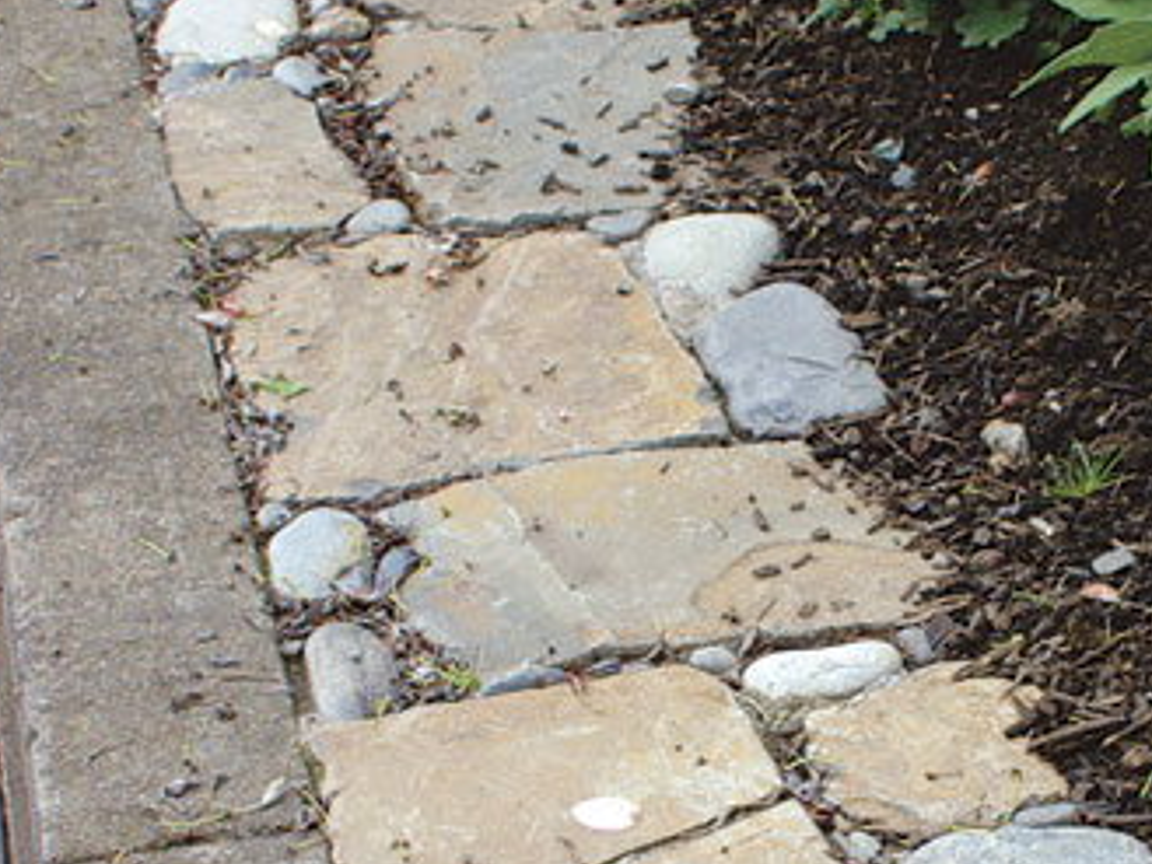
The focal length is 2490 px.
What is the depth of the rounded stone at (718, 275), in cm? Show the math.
Opposite edges: (658, 307), (773, 224)
True span: about 17.3 cm
Apparent span = sqrt((773 - 658)^2 + (307 - 224)^2) = 142 px
Distance from the camera = focal length * true span / apparent span = 2490 * 17.3 / 142 = 303.4 cm
